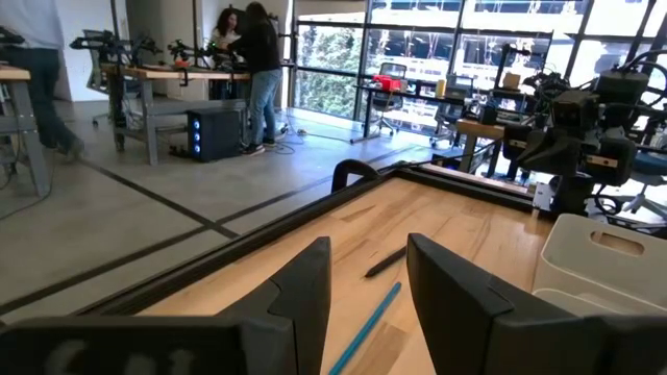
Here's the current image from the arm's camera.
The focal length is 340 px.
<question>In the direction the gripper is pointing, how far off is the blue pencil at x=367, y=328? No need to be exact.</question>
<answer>17 cm</answer>
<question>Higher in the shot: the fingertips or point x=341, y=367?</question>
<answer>the fingertips</answer>
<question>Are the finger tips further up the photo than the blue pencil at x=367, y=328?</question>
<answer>yes</answer>
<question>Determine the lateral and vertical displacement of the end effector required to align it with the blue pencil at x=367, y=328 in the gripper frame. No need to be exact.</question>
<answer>right: 2 cm and down: 19 cm</answer>
